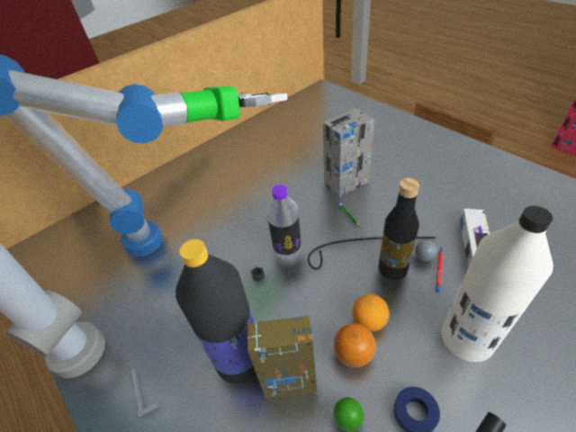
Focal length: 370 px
### Between the bottle at pixel x=216, y=310 and the ball at pixel x=426, y=250, how far is it?
46.4 cm.

### Let me check the distance from the surface at x=253, y=13 to the surface at x=53, y=316.
90.1 cm.

### Report the depth value at the bottle at pixel x=216, y=310.
46.7 cm.

### Who's farther from the camera here, the surface at x=253, y=13 or the ball at pixel x=426, y=250?
The surface at x=253, y=13.

### Report the depth value at the surface at x=506, y=355.
62.8 cm.

### Find which of the surface at x=30, y=358 and the surface at x=53, y=316 lies farther from the camera.
The surface at x=30, y=358.

### Can you tell how far the surface at x=416, y=271 is from the camera?
75.8 cm.

